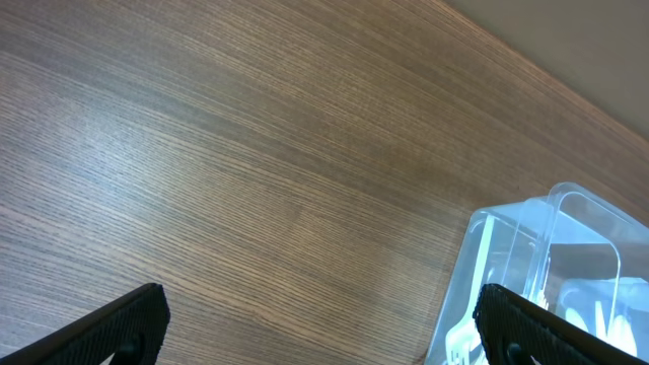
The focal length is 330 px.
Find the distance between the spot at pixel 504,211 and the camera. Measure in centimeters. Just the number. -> 34.2
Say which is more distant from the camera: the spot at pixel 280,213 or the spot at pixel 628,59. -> spot at pixel 628,59
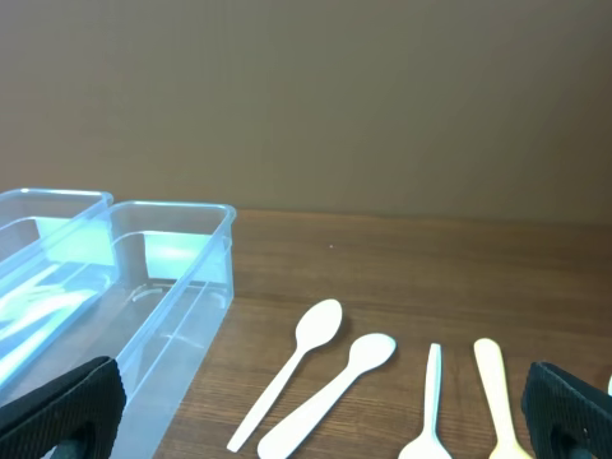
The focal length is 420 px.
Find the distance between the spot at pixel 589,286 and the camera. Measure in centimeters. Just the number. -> 44.7
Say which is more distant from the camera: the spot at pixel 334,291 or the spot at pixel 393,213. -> spot at pixel 393,213
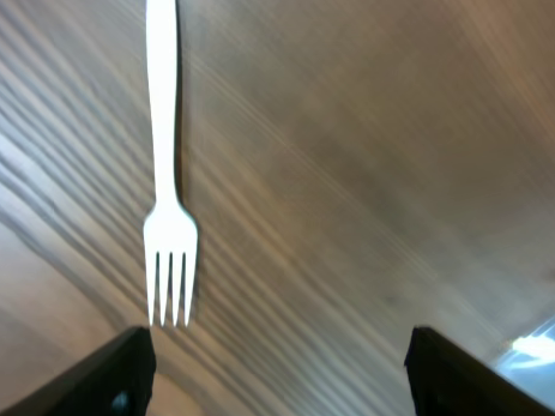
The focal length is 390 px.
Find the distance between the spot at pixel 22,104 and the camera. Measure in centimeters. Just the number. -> 18.3
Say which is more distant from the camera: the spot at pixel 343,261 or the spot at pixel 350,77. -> spot at pixel 343,261
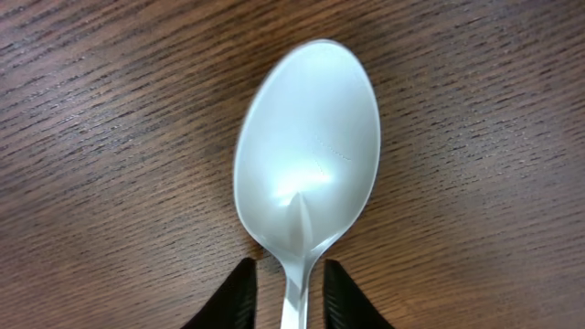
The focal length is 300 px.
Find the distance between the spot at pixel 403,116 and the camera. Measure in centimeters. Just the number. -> 8.3
